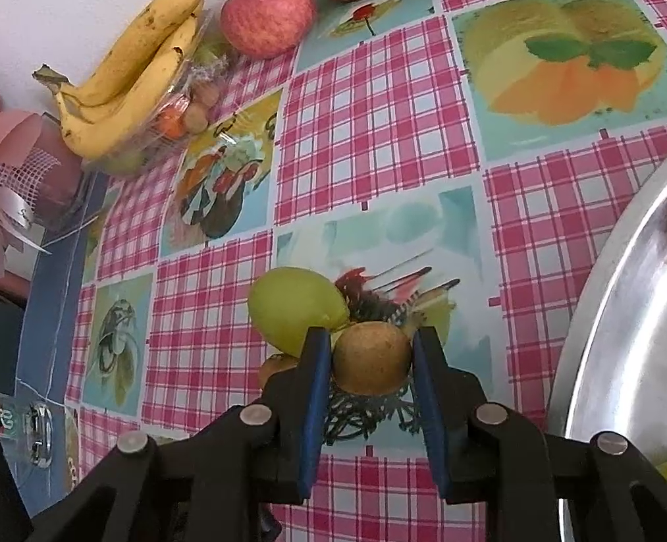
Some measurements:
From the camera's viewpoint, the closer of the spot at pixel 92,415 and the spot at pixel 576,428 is the spot at pixel 576,428.
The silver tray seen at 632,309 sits 10.8 centimetres from the camera.
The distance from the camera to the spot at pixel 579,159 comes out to 14.7 centimetres.
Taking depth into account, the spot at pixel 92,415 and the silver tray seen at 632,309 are 39.4 centimetres apart.
